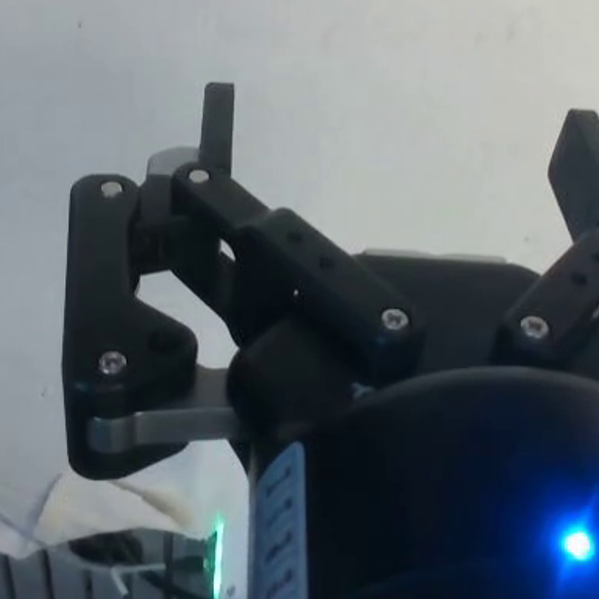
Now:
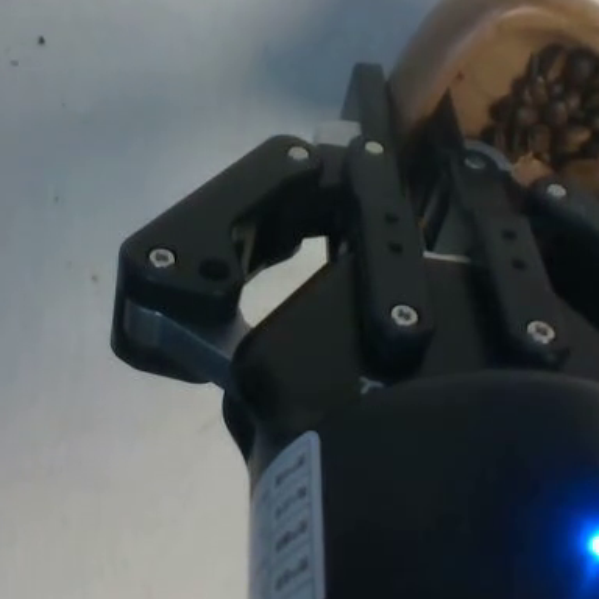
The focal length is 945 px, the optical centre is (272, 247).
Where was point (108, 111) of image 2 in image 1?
out of view
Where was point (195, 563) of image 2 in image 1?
[334, 182]
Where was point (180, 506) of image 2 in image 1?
[315, 120]
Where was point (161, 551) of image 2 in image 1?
[306, 168]
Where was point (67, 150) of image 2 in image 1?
out of view
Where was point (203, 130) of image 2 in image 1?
out of view
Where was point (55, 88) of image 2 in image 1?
out of view
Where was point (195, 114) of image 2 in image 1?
out of view
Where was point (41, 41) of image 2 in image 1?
out of view
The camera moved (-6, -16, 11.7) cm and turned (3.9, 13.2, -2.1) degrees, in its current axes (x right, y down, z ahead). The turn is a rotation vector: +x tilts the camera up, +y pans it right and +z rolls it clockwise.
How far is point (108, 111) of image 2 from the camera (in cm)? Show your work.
Same point in image 1: out of view, so can't triangulate
Depth by eye ≈ 30.7 cm
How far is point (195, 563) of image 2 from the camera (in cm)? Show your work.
Same point in image 1: (334, 182)
Lens distortion: small
Without the rotation = (334, 182) rotated by (-3.9, -13.2, 2.1) degrees = (116, 245)
Parallax in y = 245 − 563 = -318 px
Pixels from centre = 245 − 247 = -2 px
Depth = (focal length × move down − pixels from centre × move ahead) ÷ parallax = (945 × (-16) − (-2) × 11.7) ÷ (-318) = (-15120 − (-23.4)) ÷ (-318) = -15096.6 ÷ (-318) = 47.5 cm
